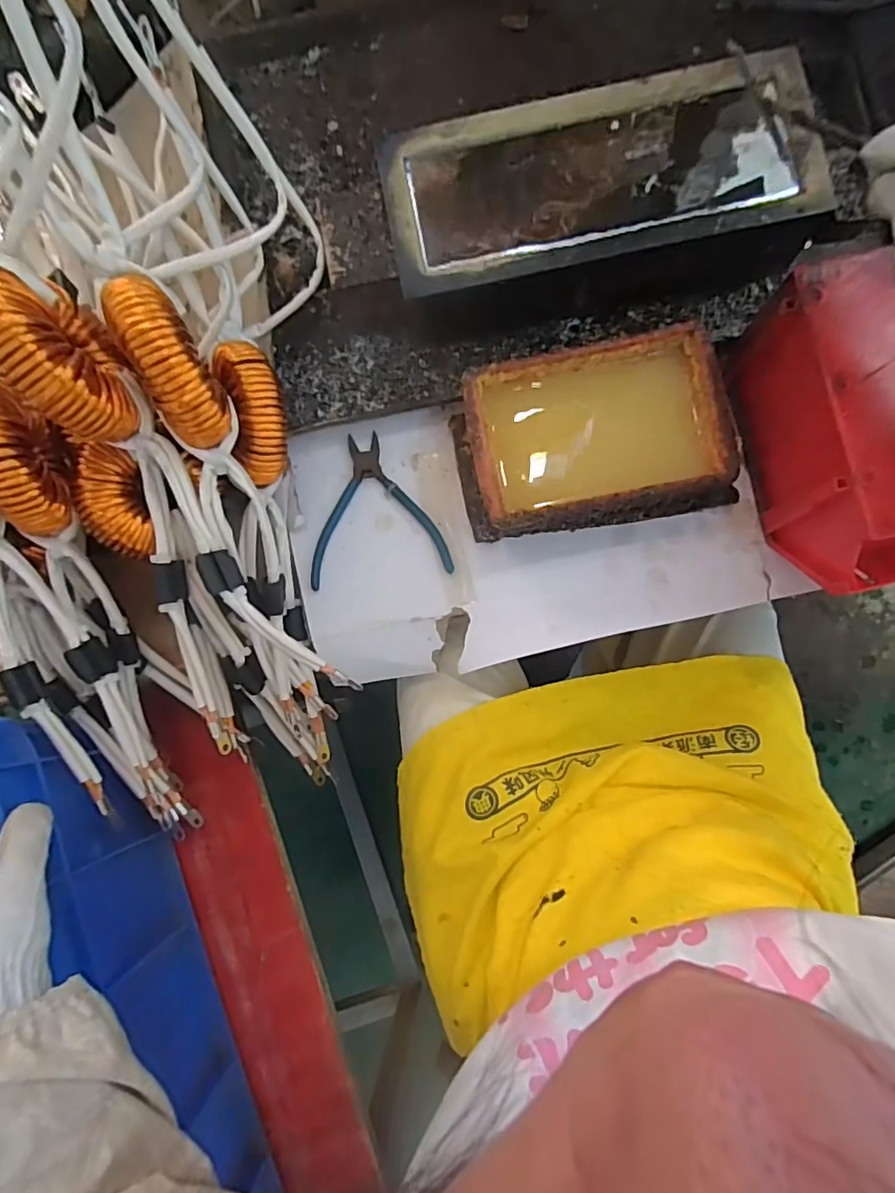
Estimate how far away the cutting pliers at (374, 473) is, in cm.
51.8
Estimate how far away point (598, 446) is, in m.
0.450
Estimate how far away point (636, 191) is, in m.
0.444
